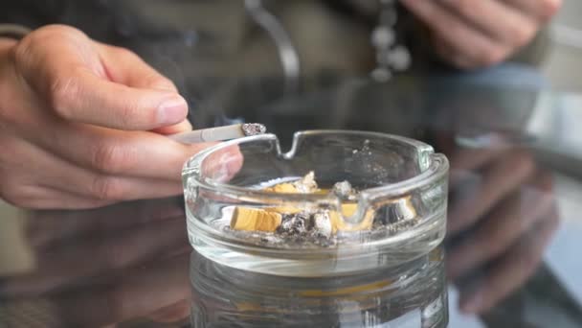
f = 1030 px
closer to camera (the glass ashtray at x=322, y=215 vs the surface at x=110, y=148) - the glass ashtray at x=322, y=215
camera range to the ashtray rim at x=272, y=197 - 15.8 inches
the surface at x=408, y=277 camera range - 16.8 inches
the ashtray rim at x=272, y=197 to the cigarette butt at x=255, y=220 dist - 0.7 inches
the cigarette butt at x=255, y=220 observed depth - 16.3 inches
